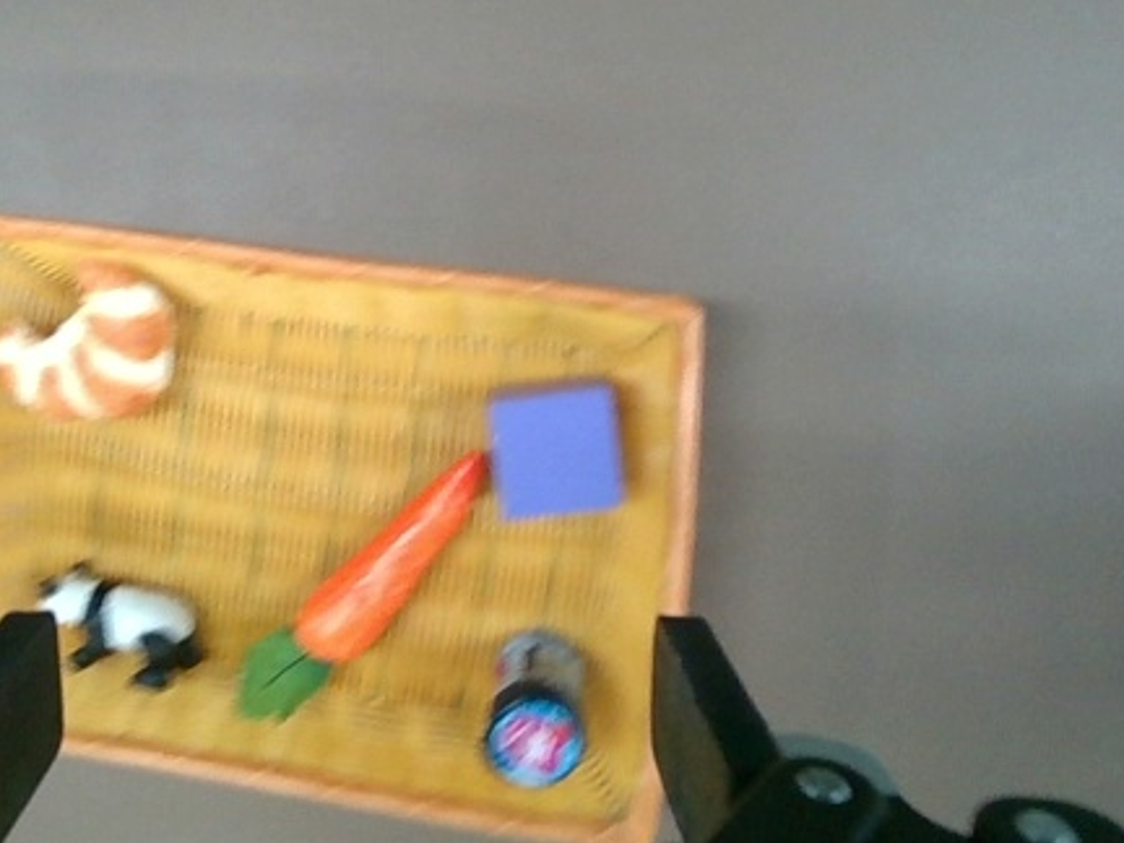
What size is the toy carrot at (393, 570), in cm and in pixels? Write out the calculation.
Actual size: about 17.9 cm
Edge pixels: (243, 711), (480, 489)
Apparent size = sqrt((480 - 243)^2 + (711 - 489)^2) = 325 px
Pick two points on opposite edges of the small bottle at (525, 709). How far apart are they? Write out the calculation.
Actual size: about 4.2 cm
Edge pixels: (493, 709), (578, 709)
Apparent size = 578 - 493 = 85 px
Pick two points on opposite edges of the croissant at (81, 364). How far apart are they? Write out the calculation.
Actual size: about 9.7 cm
Edge pixels: (30, 407), (162, 297)
Apparent size = sqrt((162 - 30)^2 + (407 - 297)^2) = 172 px
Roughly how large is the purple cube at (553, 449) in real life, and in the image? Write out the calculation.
Actual size: about 6.3 cm
Edge pixels: (493, 456), (620, 443)
Apparent size = sqrt((620 - 493)^2 + (456 - 443)^2) = 128 px
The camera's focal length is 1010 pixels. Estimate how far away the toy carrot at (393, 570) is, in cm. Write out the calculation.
Distance = focal length * actual size / apparent size = 1010 * 17.9 / 325 = 55.6 cm
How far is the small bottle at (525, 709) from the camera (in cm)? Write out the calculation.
Distance = focal length * actual size / apparent size = 1010 * 4.2 / 85 = 49.9 cm
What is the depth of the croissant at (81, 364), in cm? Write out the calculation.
Distance = focal length * actual size / apparent size = 1010 * 9.7 / 172 = 57.0 cm
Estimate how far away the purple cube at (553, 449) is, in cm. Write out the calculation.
Distance = focal length * actual size / apparent size = 1010 * 6.3 / 128 = 49.7 cm
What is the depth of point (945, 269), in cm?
54.4
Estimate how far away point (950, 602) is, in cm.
54.8
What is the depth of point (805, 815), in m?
0.100
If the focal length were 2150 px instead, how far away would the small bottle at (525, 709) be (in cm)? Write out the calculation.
Distance = focal length * actual size / apparent size = 2150 * 4.2 / 85 = 106.2 cm
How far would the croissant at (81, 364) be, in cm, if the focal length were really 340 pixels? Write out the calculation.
Distance = focal length * actual size / apparent size = 340 * 9.7 / 172 = 19.2 cm
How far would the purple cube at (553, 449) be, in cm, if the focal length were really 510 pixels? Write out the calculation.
Distance = focal length * actual size / apparent size = 510 * 6.3 / 128 = 25.1 cm
